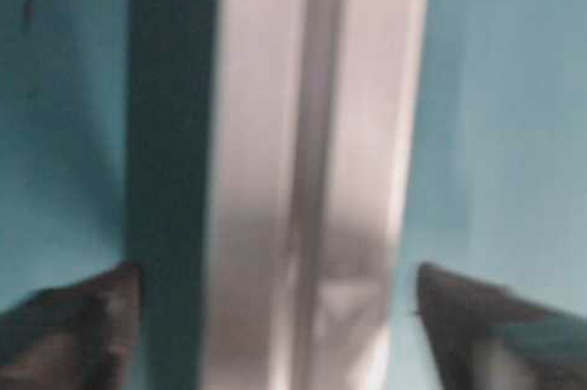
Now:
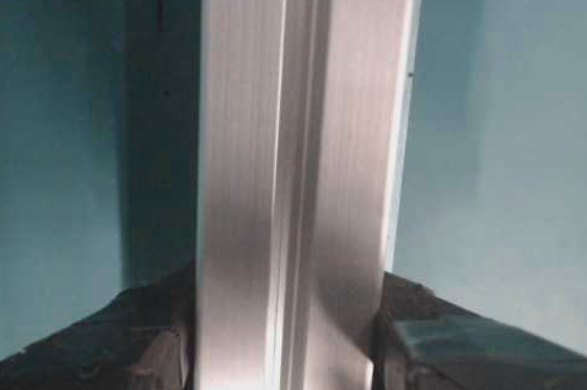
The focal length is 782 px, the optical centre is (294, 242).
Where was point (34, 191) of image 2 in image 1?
out of view
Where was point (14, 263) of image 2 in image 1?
out of view
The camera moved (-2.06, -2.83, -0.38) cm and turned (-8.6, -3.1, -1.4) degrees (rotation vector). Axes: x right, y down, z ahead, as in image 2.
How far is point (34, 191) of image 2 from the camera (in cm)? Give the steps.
Match in image 1: out of view, so can't triangulate
Depth by eye ~ 18.6 cm
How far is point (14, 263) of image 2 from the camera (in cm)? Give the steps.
Match in image 1: out of view, so can't triangulate
Depth by eye ~ 19.3 cm
